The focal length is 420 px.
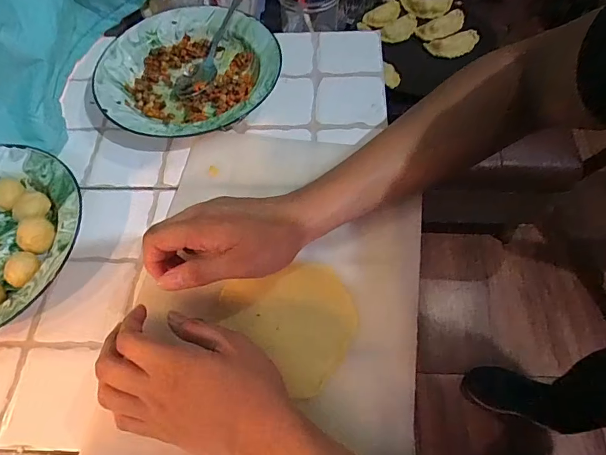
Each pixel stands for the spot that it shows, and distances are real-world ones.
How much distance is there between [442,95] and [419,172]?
3.10 inches

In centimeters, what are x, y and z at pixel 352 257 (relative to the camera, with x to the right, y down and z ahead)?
(4.7, 2.8, 40.1)

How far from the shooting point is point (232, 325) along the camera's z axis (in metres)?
0.366

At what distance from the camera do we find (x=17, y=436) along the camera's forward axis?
33.9 cm

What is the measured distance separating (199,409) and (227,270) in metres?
0.105

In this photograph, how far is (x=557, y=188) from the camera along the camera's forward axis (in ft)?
3.638

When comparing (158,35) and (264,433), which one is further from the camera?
(158,35)

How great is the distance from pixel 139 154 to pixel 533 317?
1281 millimetres

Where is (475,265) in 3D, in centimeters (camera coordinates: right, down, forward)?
(56.5, 12.4, 137.7)

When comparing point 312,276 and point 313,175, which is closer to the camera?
point 312,276

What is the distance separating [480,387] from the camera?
1.167 metres

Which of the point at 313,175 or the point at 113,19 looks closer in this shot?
the point at 313,175

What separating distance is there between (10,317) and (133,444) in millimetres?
152

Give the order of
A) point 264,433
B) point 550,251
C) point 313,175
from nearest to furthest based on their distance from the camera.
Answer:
1. point 264,433
2. point 313,175
3. point 550,251

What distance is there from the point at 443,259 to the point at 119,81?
44.80 inches

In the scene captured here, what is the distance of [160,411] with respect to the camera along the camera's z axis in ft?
0.954

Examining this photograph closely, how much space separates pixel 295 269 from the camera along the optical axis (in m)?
0.396

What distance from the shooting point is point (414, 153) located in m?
0.375

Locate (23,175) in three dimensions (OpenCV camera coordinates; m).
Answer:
(-0.293, -0.055, 0.442)

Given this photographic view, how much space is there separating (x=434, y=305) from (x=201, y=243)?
43.90 inches

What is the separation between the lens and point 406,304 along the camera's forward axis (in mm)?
373

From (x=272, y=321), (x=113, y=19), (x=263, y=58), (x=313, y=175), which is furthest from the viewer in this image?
(x=113, y=19)

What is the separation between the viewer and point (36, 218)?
413 millimetres
